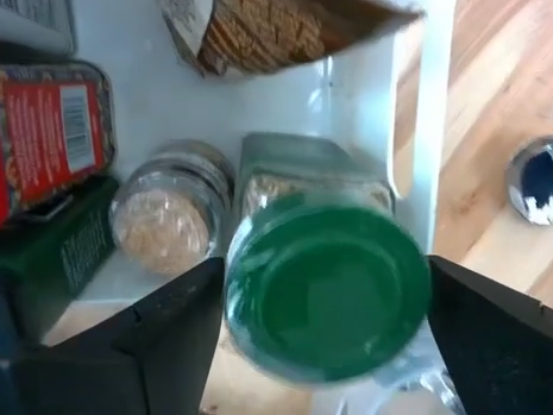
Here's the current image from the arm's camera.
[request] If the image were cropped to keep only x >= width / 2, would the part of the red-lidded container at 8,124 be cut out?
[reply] Yes
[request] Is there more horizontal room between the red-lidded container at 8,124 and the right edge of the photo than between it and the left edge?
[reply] Yes
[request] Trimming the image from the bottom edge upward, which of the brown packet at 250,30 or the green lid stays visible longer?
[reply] The brown packet
